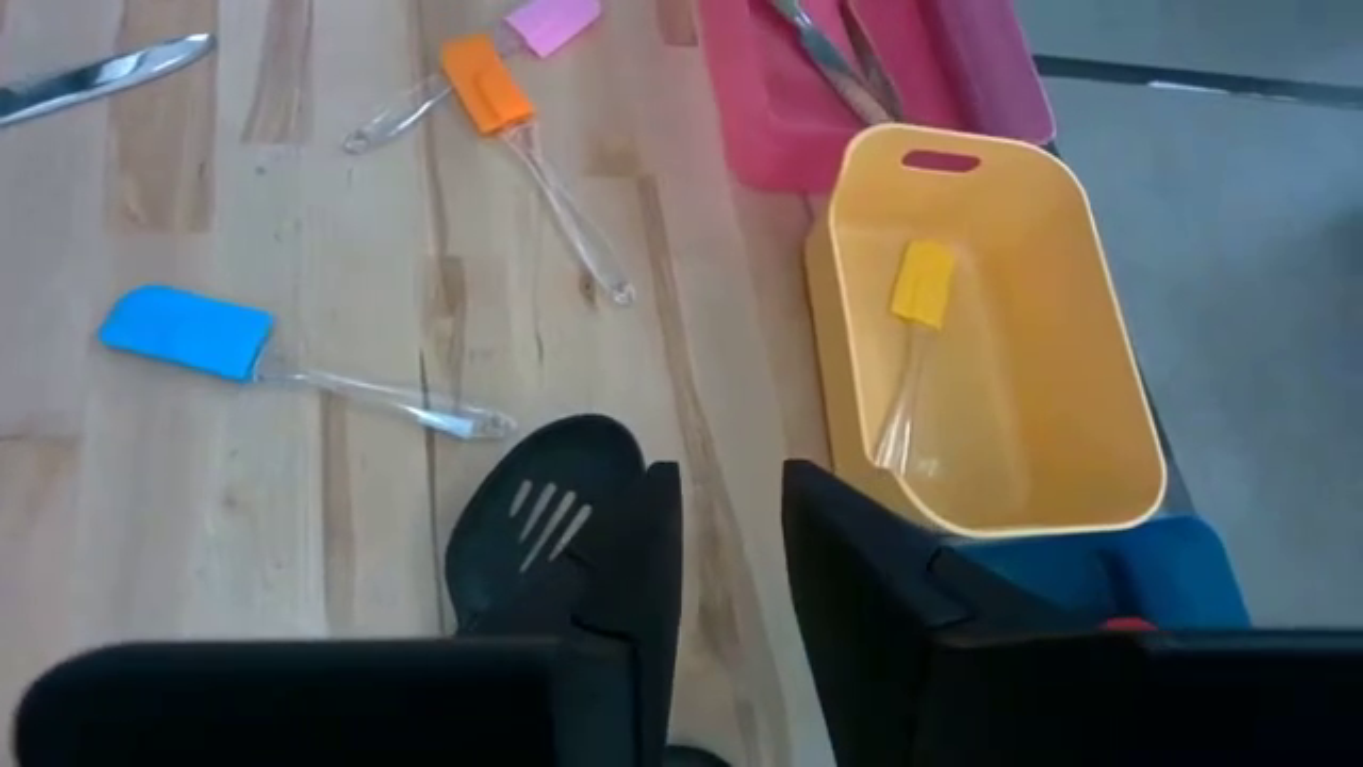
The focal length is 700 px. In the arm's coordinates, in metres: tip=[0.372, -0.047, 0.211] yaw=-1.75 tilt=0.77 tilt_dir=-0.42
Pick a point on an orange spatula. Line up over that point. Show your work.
Orange spatula: at (486, 92)
Spot straight below the gripper: (591, 600)
Offset right in the picture ≈ -0.071 m
Offset up in the picture ≈ 0.258 m
Picture right, in the arm's axes = (cos(yaw), sin(yaw)) = (cos(-1.75), sin(-1.75)) = (-0.178, -0.984)
Picture up, in the arm's axes = (-sin(yaw), cos(yaw)) = (0.984, -0.178)
Move = offset right * picture right + offset up * picture up = -0.071 * (-0.178, -0.984) + 0.258 * (0.984, -0.178) = (0.267, 0.024) m
Target = tip + move = (0.372, -0.047) + (0.267, 0.024) = (0.639, -0.023) m
Length of the move = sqrt(0.267^2 + 0.024^2) = 0.268 m
Lined up before the move (within 0.02 m)? 0.268 >= 0.02, so no
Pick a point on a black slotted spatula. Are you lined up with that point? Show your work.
Black slotted spatula: at (544, 523)
Spot straight below the gripper: (591, 600)
Offset right in the picture ≈ -0.023 m
Offset up in the picture ≈ 0.032 m
Picture right, in the arm's axes = (cos(yaw), sin(yaw)) = (cos(-1.75), sin(-1.75)) = (-0.178, -0.984)
Picture up, in the arm's axes = (-sin(yaw), cos(yaw)) = (0.984, -0.178)
Move = offset right * picture right + offset up * picture up = -0.023 * (-0.178, -0.984) + 0.032 * (0.984, -0.178) = (0.036, 0.017) m
Target = tip + move = (0.372, -0.047) + (0.036, 0.017) = (0.408, -0.030) m
Length of the move = sqrt(0.036^2 + 0.017^2) = 0.040 m
Lined up (within 0.02 m)? 0.040 >= 0.02, so no
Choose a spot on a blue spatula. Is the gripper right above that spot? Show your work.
Blue spatula: at (194, 337)
Spot straight below the gripper: (591, 600)
Offset right in the picture ≈ -0.177 m
Offset up in the picture ≈ 0.102 m
Picture right, in the arm's axes = (cos(yaw), sin(yaw)) = (cos(-1.75), sin(-1.75)) = (-0.178, -0.984)
Picture up, in the arm's axes = (-sin(yaw), cos(yaw)) = (0.984, -0.178)
Move = offset right * picture right + offset up * picture up = -0.177 * (-0.178, -0.984) + 0.102 * (0.984, -0.178) = (0.132, 0.156) m
Target = tip + move = (0.372, -0.047) + (0.132, 0.156) = (0.504, 0.109) m
Length of the move = sqrt(0.132^2 + 0.156^2) = 0.204 m
Lined up (within 0.02 m)? 0.204 >= 0.02, so no
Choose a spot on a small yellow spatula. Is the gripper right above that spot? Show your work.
Small yellow spatula: at (916, 301)
Spot straight below the gripper: (591, 600)
Offset right in the picture ≈ 0.181 m
Offset up in the picture ≈ 0.170 m
Picture right, in the arm's axes = (cos(yaw), sin(yaw)) = (cos(-1.75), sin(-1.75)) = (-0.178, -0.984)
Picture up, in the arm's axes = (-sin(yaw), cos(yaw)) = (0.984, -0.178)
Move = offset right * picture right + offset up * picture up = 0.181 * (-0.178, -0.984) + 0.170 * (0.984, -0.178) = (0.135, -0.208) m
Target = tip + move = (0.372, -0.047) + (0.135, -0.208) = (0.507, -0.255) m
Length of the move = sqrt(0.135^2 + (-0.208)^2) = 0.248 m
Lined up (within 0.02 m)? 0.248 >= 0.02, so no
